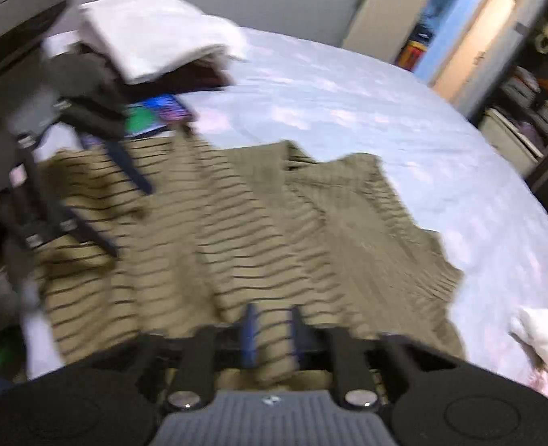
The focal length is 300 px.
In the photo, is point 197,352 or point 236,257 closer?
point 197,352

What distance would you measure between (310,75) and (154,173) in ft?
1.507

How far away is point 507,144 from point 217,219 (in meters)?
2.616

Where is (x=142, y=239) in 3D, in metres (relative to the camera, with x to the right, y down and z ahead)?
(-0.100, 0.012, 0.215)

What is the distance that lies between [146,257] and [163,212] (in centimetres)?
4.4

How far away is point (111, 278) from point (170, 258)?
0.048m

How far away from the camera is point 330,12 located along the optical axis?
1724mm

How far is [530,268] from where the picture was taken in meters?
0.513

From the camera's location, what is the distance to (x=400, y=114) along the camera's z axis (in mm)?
665

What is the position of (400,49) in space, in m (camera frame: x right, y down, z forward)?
(1.124, -1.572, 2.210)

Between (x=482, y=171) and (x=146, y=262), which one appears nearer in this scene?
(x=146, y=262)

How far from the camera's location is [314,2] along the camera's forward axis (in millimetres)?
1597

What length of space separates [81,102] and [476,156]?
1.020m

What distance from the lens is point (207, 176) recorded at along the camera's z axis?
275 millimetres

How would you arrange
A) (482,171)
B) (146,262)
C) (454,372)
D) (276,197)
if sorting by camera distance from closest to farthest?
(454,372) < (146,262) < (276,197) < (482,171)

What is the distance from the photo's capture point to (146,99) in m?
0.334

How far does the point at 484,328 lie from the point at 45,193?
49.3cm

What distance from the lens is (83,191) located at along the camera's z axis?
0.206 m

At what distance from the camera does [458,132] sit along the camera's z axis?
854 mm

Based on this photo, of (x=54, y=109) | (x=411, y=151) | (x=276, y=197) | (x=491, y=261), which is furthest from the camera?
(x=411, y=151)

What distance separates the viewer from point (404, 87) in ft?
2.913

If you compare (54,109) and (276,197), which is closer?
(54,109)

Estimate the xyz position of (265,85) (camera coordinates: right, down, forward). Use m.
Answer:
(-0.013, -0.232, 0.471)
